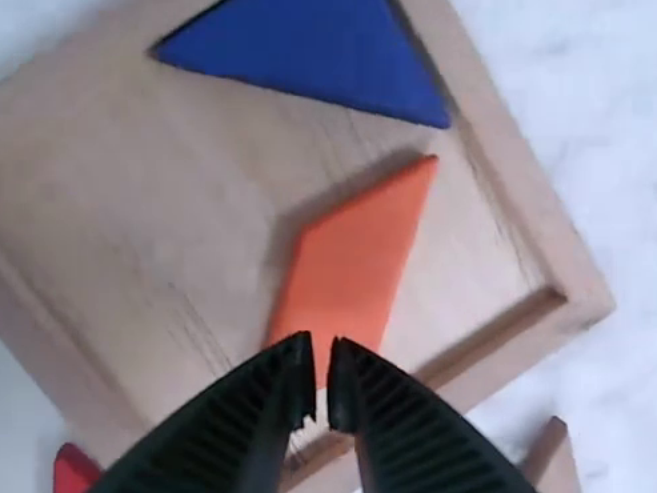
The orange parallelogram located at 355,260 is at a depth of 14 centimeters.
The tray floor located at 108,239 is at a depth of 14 centimeters.
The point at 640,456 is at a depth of 16 centimeters.
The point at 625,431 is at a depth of 16 centimeters.
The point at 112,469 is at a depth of 9 centimeters.
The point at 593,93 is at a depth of 15 centimeters.
